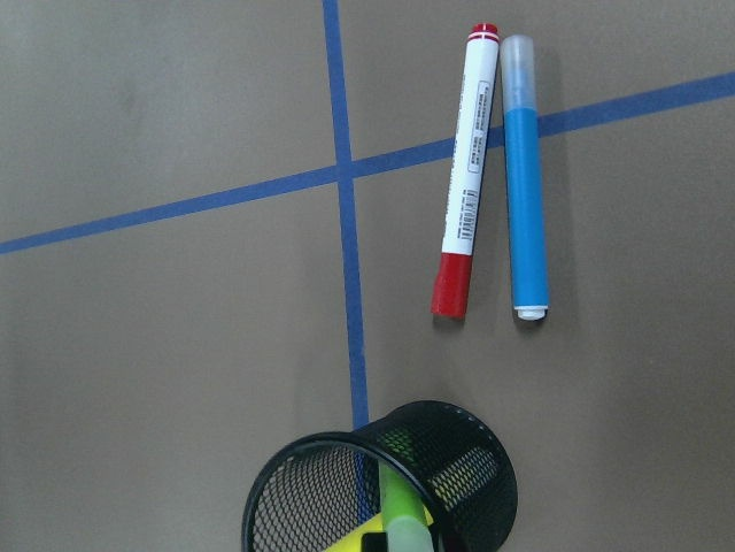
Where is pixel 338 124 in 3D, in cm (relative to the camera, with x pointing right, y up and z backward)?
(-1.7, 8.7, -30.8)

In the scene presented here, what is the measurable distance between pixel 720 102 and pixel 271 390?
26.9cm

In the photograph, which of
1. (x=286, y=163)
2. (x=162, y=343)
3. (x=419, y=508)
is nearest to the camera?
(x=419, y=508)

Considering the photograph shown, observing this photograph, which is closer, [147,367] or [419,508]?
[419,508]

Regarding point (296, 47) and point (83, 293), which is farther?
point (83, 293)

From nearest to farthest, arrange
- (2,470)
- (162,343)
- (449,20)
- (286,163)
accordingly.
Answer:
1. (449,20)
2. (286,163)
3. (162,343)
4. (2,470)

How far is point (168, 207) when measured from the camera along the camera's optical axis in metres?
0.369

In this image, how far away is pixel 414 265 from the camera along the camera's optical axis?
0.925 ft

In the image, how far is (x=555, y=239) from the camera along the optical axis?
249 millimetres

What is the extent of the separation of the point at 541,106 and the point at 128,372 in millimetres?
323

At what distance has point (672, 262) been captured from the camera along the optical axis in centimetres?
22.6

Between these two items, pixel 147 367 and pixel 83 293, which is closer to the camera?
pixel 147 367

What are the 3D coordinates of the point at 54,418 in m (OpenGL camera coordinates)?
(-0.247, -0.114, -0.417)

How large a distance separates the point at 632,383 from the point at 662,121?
0.115 m

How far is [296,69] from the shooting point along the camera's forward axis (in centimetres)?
32.4

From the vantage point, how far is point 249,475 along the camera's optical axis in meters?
0.326

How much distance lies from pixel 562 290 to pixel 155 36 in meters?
0.333

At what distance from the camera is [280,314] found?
1.051 feet

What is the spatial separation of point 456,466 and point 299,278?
15.0 centimetres

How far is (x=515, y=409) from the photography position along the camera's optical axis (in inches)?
9.99

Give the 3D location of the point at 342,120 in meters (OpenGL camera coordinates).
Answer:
(-0.014, 0.089, -0.307)

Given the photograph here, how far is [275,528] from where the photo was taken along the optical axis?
0.687 feet

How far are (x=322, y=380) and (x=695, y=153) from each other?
8.48 inches
